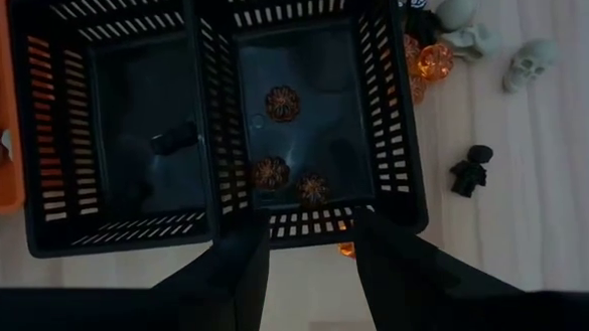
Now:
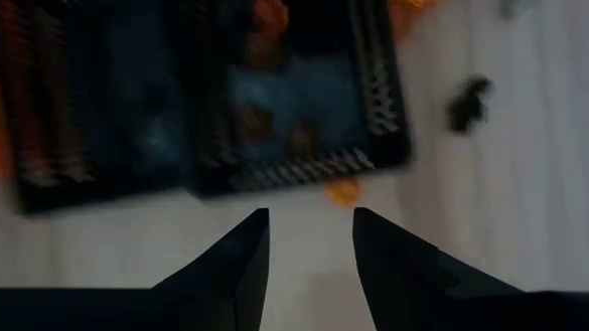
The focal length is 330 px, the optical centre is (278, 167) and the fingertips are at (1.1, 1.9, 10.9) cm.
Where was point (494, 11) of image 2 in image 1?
[496, 86]
